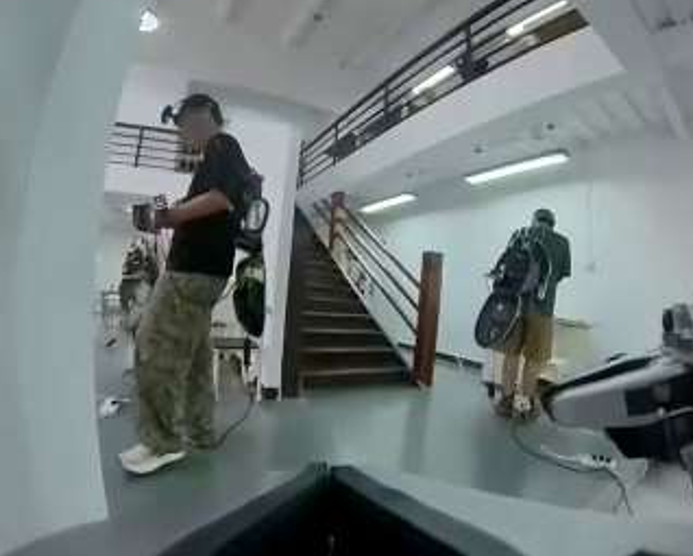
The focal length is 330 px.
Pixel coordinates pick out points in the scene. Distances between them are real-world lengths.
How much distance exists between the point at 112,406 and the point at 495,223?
4.55m

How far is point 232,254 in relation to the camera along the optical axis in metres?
1.44

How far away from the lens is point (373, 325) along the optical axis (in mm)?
3757

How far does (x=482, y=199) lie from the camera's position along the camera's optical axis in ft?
14.46

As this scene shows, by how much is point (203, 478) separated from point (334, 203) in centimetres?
443.6

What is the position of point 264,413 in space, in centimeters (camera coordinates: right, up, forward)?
(-55.1, -91.4, 206.1)

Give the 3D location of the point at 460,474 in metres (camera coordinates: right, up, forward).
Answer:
(0.577, -0.958, 1.414)

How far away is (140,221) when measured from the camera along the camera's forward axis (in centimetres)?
127.5

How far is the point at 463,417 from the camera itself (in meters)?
2.26

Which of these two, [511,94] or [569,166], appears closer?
[511,94]

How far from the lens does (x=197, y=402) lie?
1.49m

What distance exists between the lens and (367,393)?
2727mm

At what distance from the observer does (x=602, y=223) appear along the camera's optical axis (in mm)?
2982

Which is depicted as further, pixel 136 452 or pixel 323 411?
pixel 323 411

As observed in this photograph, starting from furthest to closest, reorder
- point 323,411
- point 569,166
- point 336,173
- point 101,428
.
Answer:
1. point 336,173
2. point 569,166
3. point 323,411
4. point 101,428

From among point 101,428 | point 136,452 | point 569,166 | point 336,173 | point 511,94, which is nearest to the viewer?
point 136,452

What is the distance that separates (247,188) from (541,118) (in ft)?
9.29

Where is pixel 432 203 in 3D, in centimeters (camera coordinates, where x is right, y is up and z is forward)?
(139.3, 121.0, 523.0)

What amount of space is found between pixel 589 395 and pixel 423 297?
3099 mm

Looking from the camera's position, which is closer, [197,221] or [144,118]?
[197,221]

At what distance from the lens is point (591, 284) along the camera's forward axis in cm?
303.1

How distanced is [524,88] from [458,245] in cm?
249.1

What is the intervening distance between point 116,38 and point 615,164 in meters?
4.10
